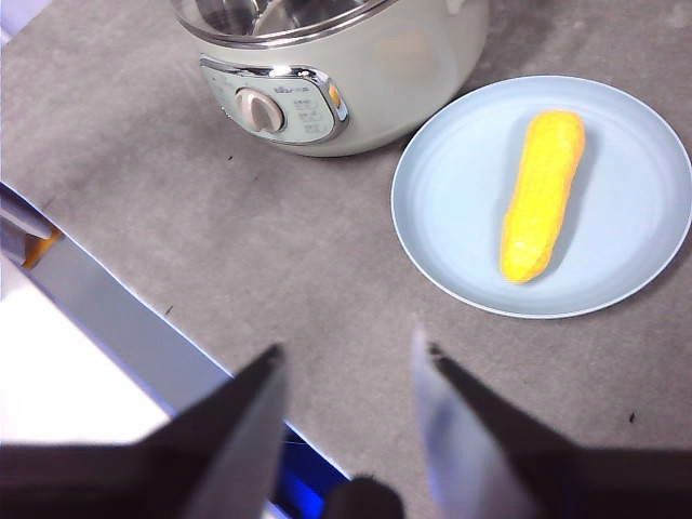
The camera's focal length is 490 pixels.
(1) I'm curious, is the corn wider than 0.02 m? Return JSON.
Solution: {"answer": true}
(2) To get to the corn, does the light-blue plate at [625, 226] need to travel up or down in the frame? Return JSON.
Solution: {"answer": "up"}
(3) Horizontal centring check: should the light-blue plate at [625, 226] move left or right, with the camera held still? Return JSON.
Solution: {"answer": "left"}
